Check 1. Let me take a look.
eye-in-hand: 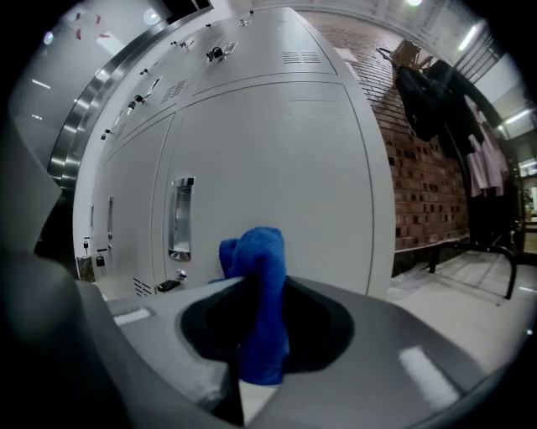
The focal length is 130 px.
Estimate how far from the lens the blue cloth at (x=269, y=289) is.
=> Approx. 0.090m
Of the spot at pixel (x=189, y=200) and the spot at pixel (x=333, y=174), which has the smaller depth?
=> The spot at pixel (x=333, y=174)
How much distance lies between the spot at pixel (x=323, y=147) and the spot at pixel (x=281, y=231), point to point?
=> Approx. 0.101m
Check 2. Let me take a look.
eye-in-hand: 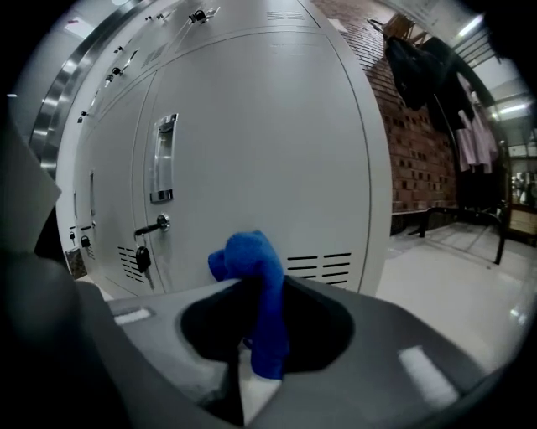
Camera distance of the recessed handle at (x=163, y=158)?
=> Approx. 0.115m
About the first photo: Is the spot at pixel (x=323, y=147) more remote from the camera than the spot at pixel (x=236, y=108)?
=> No
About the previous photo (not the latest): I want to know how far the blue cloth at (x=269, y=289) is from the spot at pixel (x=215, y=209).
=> Approx. 0.100m
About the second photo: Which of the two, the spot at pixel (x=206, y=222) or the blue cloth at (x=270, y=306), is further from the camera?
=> The spot at pixel (x=206, y=222)
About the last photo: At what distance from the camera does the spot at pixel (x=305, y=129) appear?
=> Approx. 0.103m
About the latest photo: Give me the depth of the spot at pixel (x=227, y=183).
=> Approx. 0.114m
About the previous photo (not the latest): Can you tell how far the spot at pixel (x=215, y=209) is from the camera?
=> Approx. 0.136m
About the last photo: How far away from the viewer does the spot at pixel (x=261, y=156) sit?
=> Approx. 0.109m
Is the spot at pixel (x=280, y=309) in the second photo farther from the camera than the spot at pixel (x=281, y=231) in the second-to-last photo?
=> No
